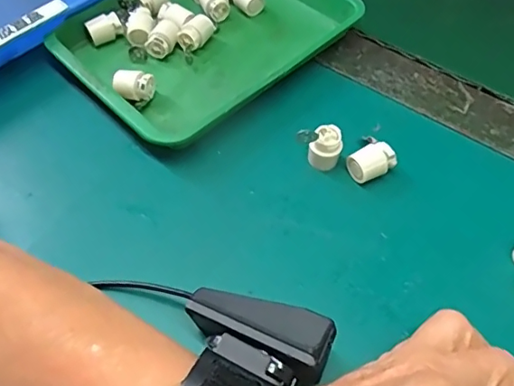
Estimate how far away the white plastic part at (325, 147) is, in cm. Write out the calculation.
Opposite edges: (325, 124), (325, 171)
True size ≈ 3.1 cm
Size in pixels = 171 - 124 = 47 px
Focal length ≈ 520 px
Distance from the camera = focal length × true size / size in pixels = 520 × 3.1 / 47 = 34.3 cm
